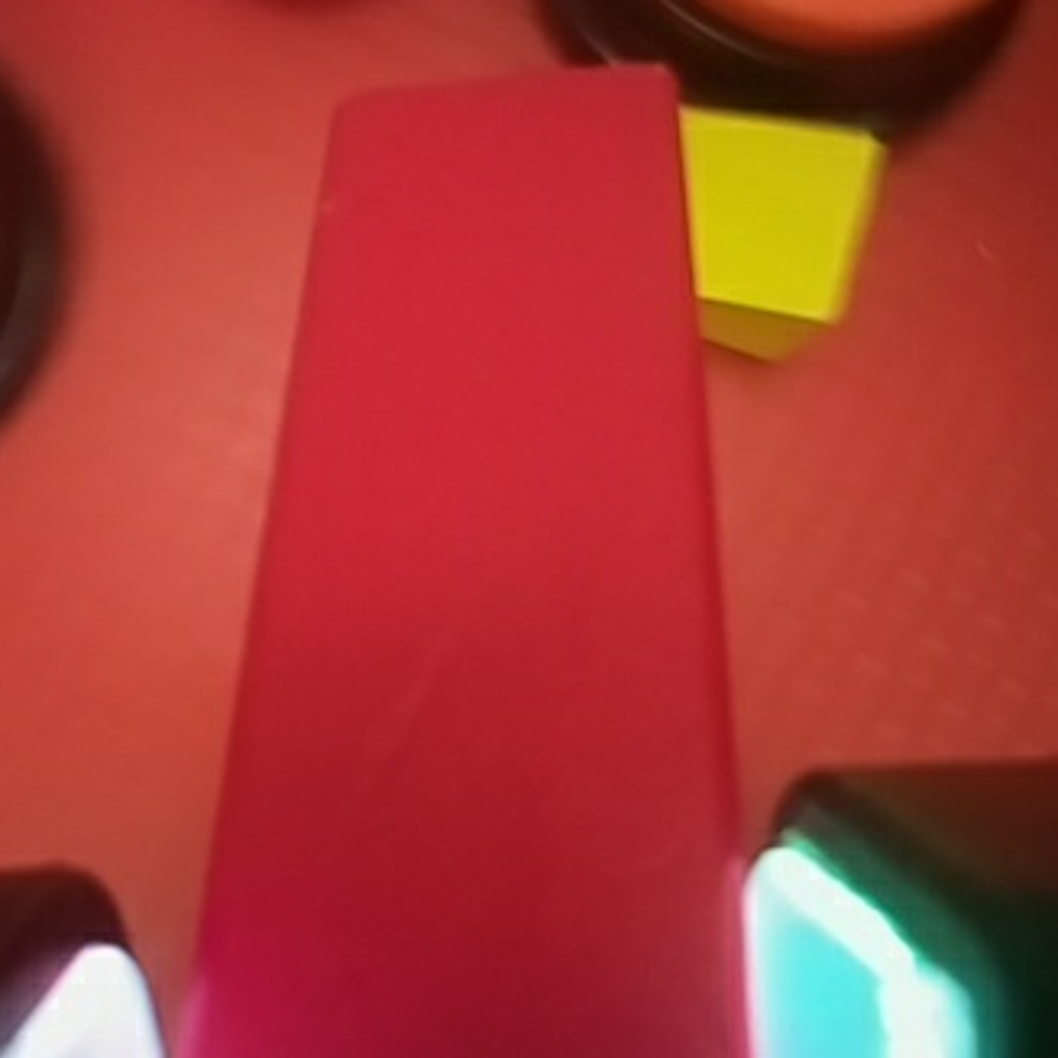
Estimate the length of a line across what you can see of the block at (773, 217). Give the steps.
True span ≈ 3.6 cm
Opposite edges: (757, 357), (785, 122)
Apparent span = √((785 - 757)² + (357 - 122)²) = 237 px
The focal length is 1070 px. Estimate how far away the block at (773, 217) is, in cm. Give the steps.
Distance from the camera = focal length × true span / apparent span = 1070 × 3.6 / 237 = 16.3 cm
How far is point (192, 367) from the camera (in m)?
0.18
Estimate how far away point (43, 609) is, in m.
0.18
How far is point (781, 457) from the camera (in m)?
0.18
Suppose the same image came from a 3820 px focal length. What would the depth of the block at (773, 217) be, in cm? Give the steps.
Distance from the camera = focal length × true span / apparent span = 3820 × 3.6 / 237 = 58.0 cm
